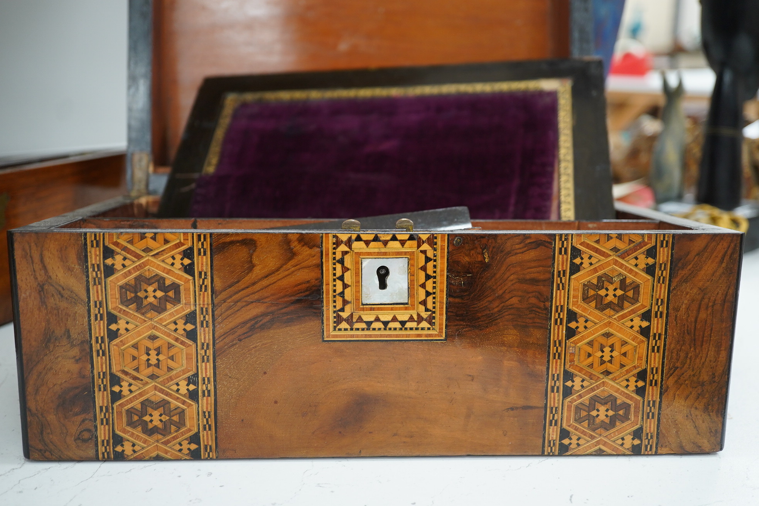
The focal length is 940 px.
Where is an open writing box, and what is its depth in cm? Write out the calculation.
Pixel: (344, 354)
Edge pixels: (20, 301), (737, 280)
Apparent size = √((737 - 20)² + (301 - 280)²) = 717 px
Physical size ≈ 36.5 cm
Distance from the camera = focal length · physical size / apparent size = 940 · 36.5 / 717 = 47.9 cm
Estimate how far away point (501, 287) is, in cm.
47.3
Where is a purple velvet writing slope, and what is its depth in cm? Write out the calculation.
Pixel: (385, 158)
Edge pixels: (197, 182), (555, 149)
Apparent size = √((555 - 197)² + (182 - 149)²) = 360 px
Physical size ≈ 23.8 cm
Distance from the camera = focal length · physical size / apparent size = 940 · 23.8 / 360 = 62.1 cm
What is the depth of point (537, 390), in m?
0.48
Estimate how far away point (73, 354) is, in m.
0.47
